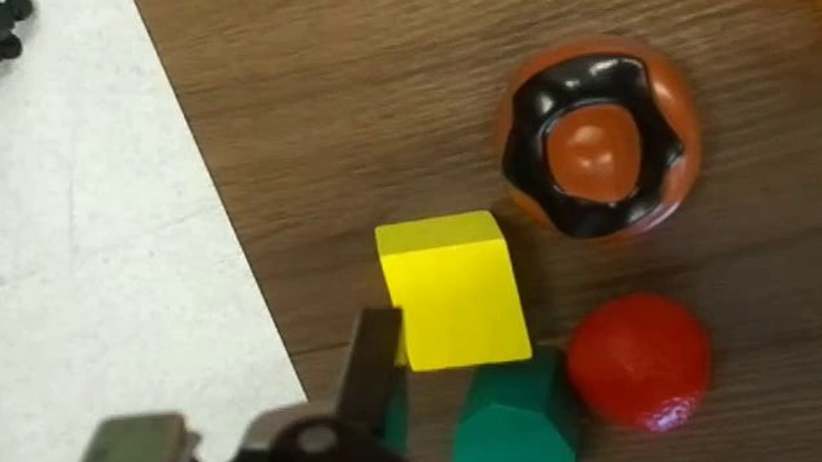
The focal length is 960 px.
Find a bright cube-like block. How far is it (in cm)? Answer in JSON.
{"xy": [456, 295], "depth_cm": 28.5}
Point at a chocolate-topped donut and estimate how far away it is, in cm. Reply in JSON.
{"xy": [595, 138], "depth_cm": 26.1}
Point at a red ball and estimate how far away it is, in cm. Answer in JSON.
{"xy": [639, 362], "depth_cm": 27.4}
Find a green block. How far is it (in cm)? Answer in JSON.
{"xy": [518, 433], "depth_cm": 28.4}
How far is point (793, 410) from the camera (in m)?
0.31
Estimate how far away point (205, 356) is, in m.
1.18
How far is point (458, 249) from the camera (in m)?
0.28
